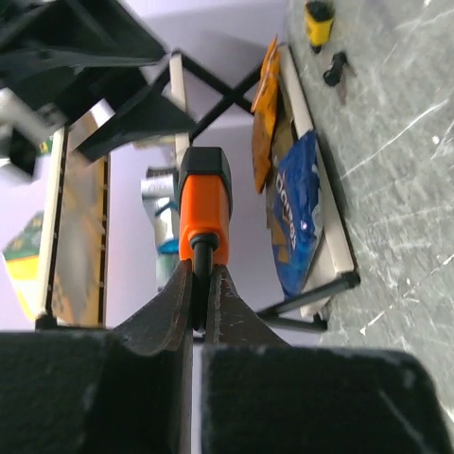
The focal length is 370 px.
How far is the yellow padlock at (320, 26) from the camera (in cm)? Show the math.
Actual span ≈ 3.2 cm
Endpoints: (306, 26), (331, 26)
Span in pixels = 331 - 306 = 25 px
Depth = focal length × actual span / span in pixels = 370 × 3.2 / 25 = 47.4 cm
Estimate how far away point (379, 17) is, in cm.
35.8
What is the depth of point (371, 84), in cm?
39.3
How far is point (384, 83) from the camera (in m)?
0.365
